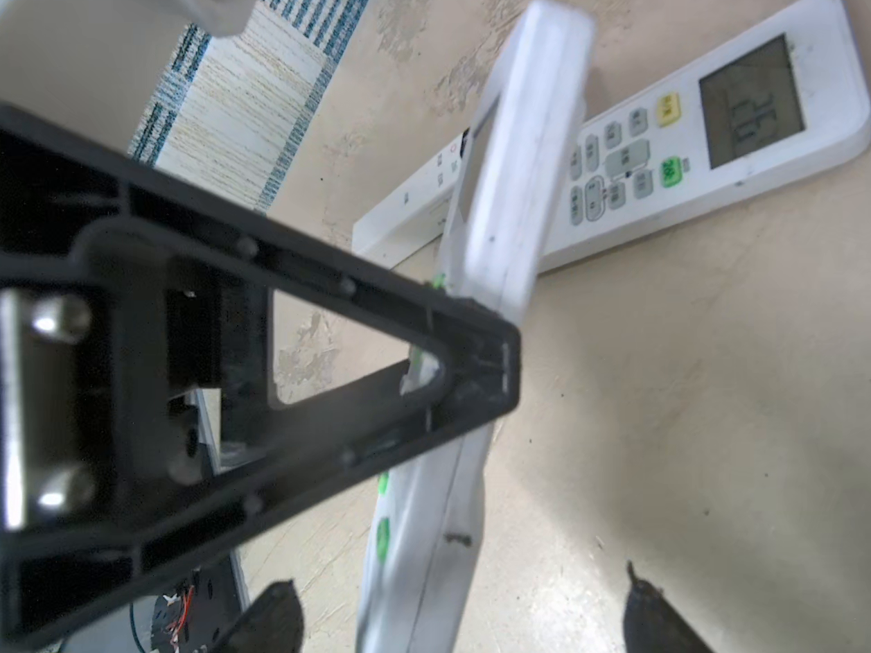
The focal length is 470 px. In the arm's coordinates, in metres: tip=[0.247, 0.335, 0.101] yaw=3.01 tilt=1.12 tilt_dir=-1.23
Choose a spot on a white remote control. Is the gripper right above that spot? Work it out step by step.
White remote control: pixel (759, 117)
Where the gripper would land: (453, 612)
Gap right in the image ~ 0.074 m
Gap up in the image ~ 0.131 m
Image right, in the arm's axes = (cos(yaw), sin(yaw)) = (cos(3.01), sin(3.01)) = (-0.991, 0.131)
Image up, in the arm's axes = (-sin(yaw), cos(yaw)) = (-0.131, -0.991)
Move = gap right * image right + gap up * image up = 0.074 * (-0.991, 0.131) + 0.131 * (-0.131, -0.991) = (-0.090, -0.120) m
Goal = tip + move = (0.247, 0.335) + (-0.090, -0.120) = (0.157, 0.215) m
Length of the move = sqrt((-0.090)**2 + (-0.120)**2) = 0.150 m
Lined up (within 0.02 m)? 0.150 >= 0.02, so no
